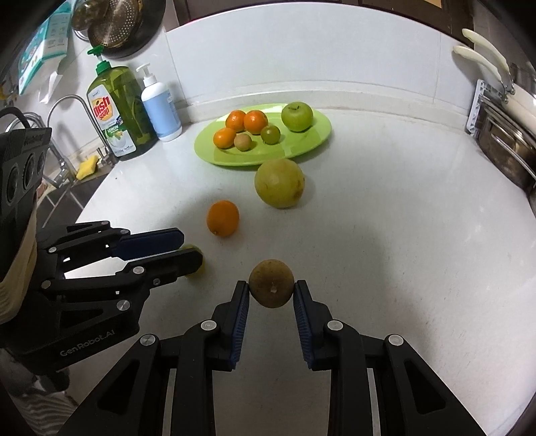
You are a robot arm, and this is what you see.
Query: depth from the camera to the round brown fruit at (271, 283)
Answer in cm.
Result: Somewhere near 11.0 centimetres.
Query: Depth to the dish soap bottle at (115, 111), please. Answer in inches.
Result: 10.7 inches, roughly.
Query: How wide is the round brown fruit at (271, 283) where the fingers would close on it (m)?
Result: roughly 0.027 metres
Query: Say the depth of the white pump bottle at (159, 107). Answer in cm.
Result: The depth is 31.3 centimetres.
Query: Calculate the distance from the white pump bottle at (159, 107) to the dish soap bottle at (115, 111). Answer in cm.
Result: They're about 9.8 centimetres apart.
